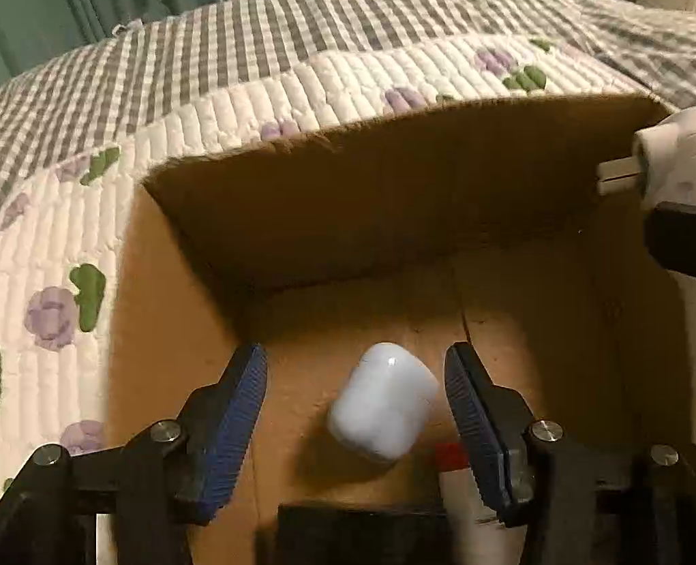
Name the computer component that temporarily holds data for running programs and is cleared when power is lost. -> RAM (random-access memory)
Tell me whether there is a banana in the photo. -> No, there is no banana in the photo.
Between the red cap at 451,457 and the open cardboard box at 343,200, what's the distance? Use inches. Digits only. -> 4.6
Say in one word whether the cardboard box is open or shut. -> Open
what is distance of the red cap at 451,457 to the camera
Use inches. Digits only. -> 6.4
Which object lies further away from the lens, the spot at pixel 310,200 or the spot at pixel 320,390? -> spot at pixel 320,390
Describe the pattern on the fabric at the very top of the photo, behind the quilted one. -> It has a checked pattern of grey and white.
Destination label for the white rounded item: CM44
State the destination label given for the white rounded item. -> CM44
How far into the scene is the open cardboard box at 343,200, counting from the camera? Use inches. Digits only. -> 6.7
